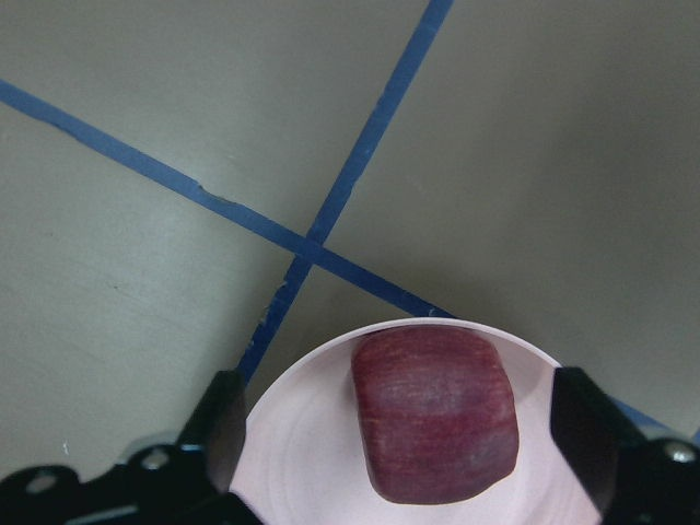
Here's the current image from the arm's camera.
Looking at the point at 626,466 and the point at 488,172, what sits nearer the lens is the point at 626,466.
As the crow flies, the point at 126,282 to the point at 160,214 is 4.0 cm.
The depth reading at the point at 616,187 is 25.2 cm.
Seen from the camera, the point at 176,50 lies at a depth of 23.9 cm.
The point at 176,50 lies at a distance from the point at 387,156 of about 11.0 cm.
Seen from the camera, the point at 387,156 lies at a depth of 24.8 cm.
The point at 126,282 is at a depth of 26.0 cm.
